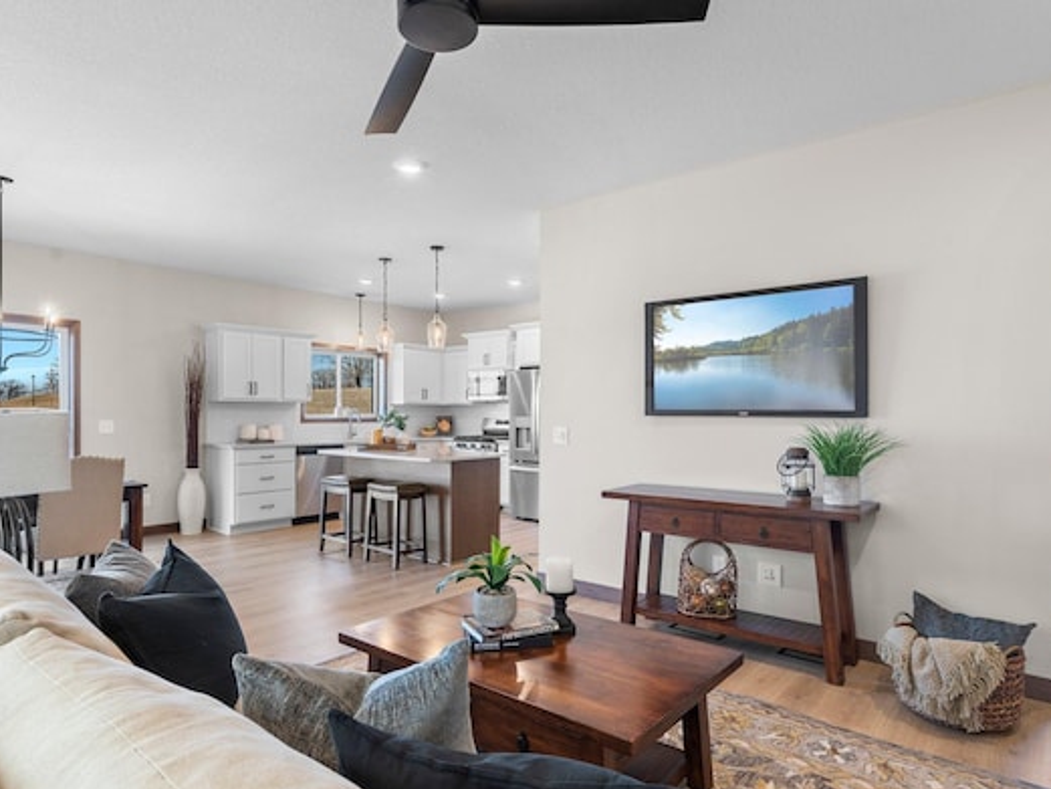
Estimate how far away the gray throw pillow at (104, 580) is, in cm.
171.9
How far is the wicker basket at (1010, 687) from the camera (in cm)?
244.8
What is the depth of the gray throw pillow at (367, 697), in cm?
97.8
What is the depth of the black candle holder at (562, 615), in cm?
228.5
